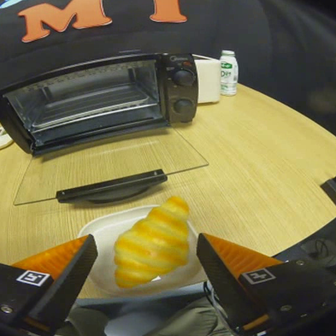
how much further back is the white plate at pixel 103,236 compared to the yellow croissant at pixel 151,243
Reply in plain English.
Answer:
I'd say 5 centimetres.
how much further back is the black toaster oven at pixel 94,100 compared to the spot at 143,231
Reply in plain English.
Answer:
I'd say 20 centimetres.
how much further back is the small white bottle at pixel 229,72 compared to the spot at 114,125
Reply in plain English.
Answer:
I'd say 13 centimetres.
